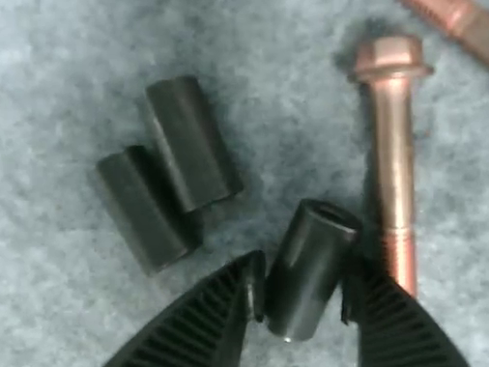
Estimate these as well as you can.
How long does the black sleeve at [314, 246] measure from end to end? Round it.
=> 0.04 m.
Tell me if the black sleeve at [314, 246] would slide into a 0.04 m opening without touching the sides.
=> Yep.
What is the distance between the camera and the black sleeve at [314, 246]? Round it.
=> 0.11 m.
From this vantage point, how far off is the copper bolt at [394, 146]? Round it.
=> 0.10 m.
